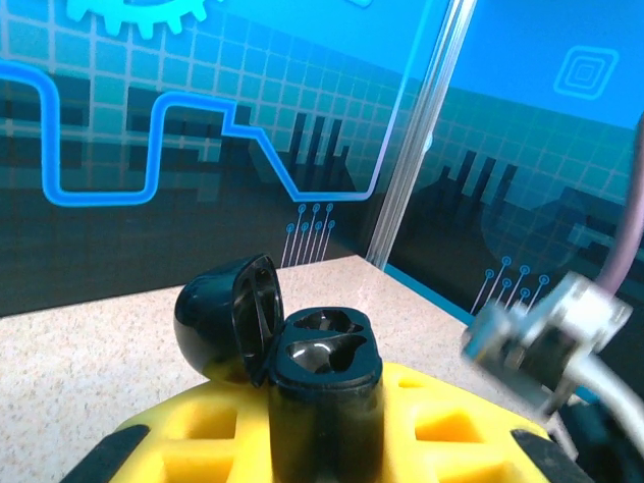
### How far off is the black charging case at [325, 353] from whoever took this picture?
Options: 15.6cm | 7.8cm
7.8cm

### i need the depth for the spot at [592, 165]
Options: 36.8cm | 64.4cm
64.4cm

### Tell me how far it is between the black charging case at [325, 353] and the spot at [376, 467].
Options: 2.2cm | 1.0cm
2.2cm

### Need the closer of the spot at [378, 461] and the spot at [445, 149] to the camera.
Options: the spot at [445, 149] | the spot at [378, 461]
the spot at [378, 461]

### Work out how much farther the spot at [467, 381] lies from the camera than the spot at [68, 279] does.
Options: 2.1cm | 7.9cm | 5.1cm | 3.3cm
7.9cm

